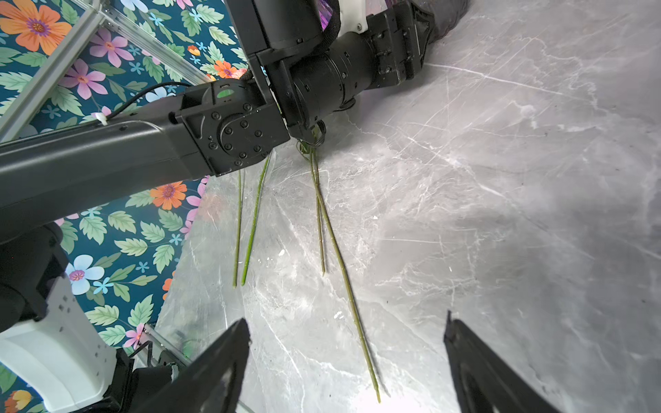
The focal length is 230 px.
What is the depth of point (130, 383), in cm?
37.6
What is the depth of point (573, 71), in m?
0.202
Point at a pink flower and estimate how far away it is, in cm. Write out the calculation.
Pixel: (76, 76)
Edge pixels: (79, 94), (94, 71)
Size in the image = sqrt((94 - 79)^2 + (94 - 71)^2) = 27 px
True size: about 7.3 cm
Distance from the camera = focal length * true size / size in the image = 230 * 7.3 / 27 = 62.2 cm
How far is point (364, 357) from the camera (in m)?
0.232
